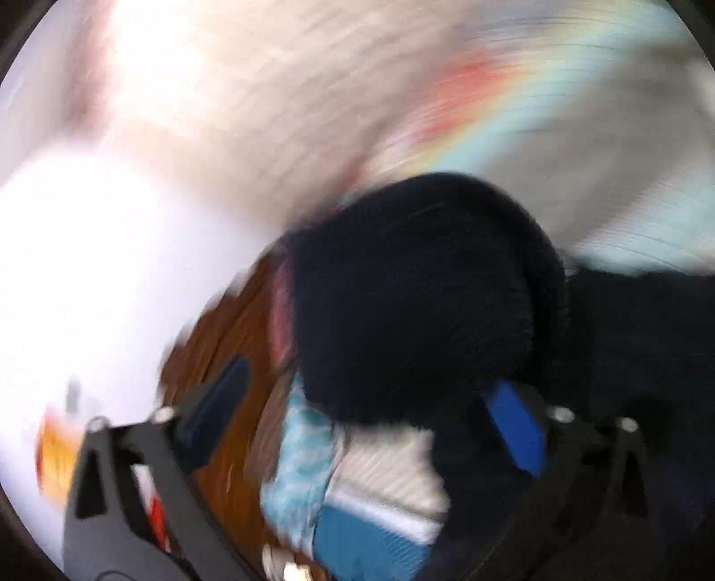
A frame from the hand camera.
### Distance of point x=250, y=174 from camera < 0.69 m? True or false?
False.

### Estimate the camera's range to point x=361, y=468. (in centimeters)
Roughly 49.1 cm from the viewpoint.

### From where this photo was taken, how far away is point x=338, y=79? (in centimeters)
The camera is 86.7 cm from point x=338, y=79.

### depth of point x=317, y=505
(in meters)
Somewhere near 0.551 m.

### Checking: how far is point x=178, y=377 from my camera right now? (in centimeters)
It's 95.5 cm away.

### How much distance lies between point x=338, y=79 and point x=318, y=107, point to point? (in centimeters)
Approximately 15.4 cm.

